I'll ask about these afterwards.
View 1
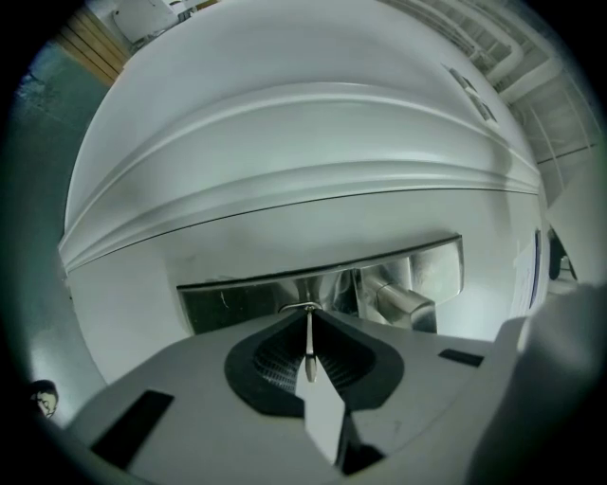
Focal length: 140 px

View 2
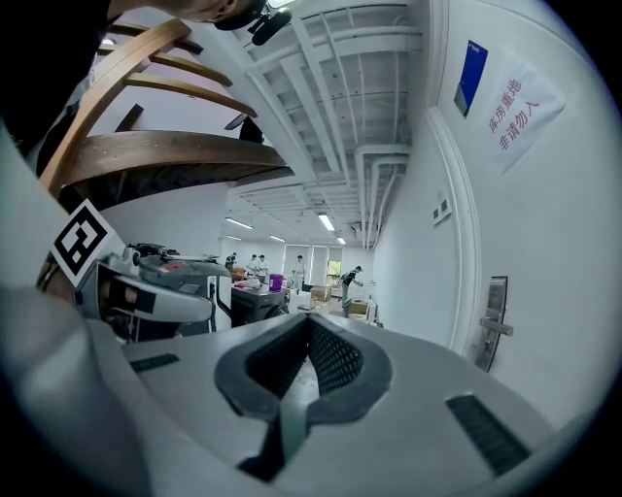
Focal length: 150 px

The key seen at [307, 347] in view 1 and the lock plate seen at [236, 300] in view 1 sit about 68 mm from each other.
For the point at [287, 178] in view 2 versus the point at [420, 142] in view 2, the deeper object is the point at [287, 178] in view 2.
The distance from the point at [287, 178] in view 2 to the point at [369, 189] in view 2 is 1135 mm.
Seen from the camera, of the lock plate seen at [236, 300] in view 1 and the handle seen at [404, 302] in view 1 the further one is the lock plate.
